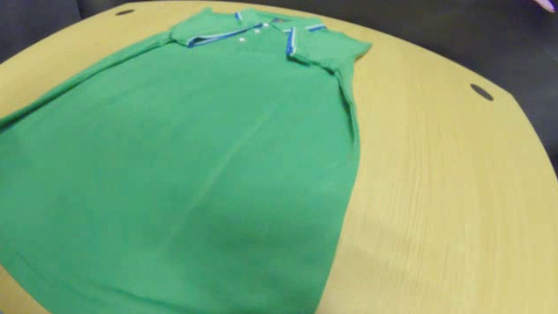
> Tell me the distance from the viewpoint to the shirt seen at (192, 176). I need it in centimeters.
around 20.1 centimeters
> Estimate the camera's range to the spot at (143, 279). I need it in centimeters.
around 13.9 centimeters
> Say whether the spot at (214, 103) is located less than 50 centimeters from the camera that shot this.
yes
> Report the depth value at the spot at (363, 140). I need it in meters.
around 0.259 meters
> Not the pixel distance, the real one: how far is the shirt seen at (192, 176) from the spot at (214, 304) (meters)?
around 0.107 meters
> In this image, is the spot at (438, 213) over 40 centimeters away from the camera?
no
